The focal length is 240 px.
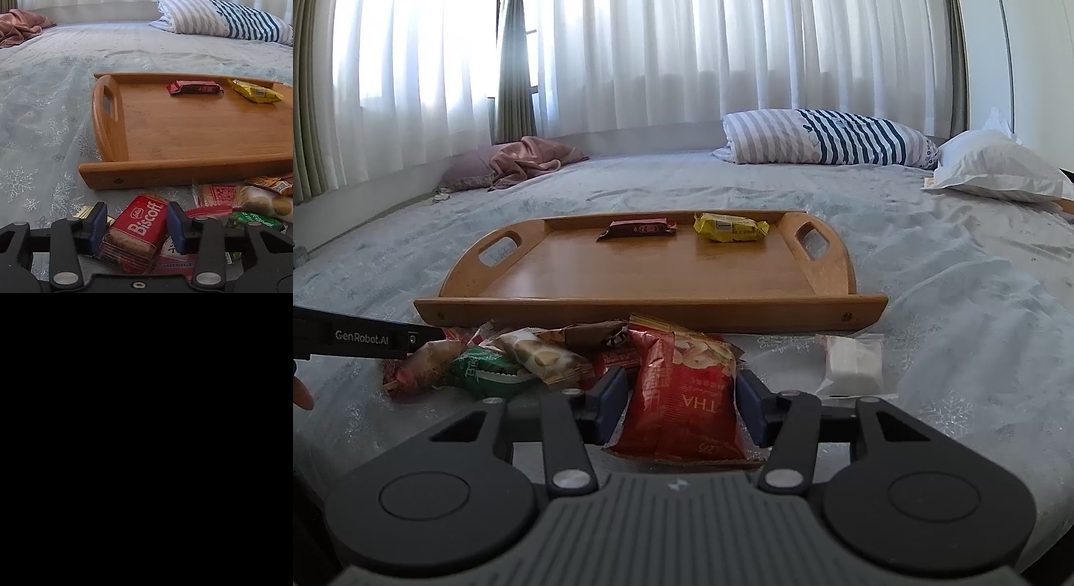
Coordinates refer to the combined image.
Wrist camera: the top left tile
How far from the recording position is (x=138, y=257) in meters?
0.125

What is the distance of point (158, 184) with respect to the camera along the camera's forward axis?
203 millimetres

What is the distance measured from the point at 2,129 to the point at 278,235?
11.68 inches

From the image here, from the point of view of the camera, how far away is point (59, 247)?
76mm

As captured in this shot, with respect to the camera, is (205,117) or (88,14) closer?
(205,117)

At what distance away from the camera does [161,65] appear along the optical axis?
1.746ft

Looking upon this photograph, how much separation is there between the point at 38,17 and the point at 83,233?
60.36 inches

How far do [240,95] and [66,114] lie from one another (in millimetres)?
282

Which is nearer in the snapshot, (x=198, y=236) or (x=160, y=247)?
(x=198, y=236)

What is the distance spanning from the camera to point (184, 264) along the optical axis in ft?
0.396

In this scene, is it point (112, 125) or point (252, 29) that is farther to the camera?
point (252, 29)

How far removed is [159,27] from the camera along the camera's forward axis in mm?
1215

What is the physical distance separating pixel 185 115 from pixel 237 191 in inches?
5.85

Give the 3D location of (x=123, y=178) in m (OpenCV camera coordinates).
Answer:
(-0.018, 0.026, 0.195)

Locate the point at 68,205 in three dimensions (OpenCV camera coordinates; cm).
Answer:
(-6.1, 4.6, 18.0)

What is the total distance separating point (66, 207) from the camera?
17.8 cm

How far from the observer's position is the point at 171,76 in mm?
402
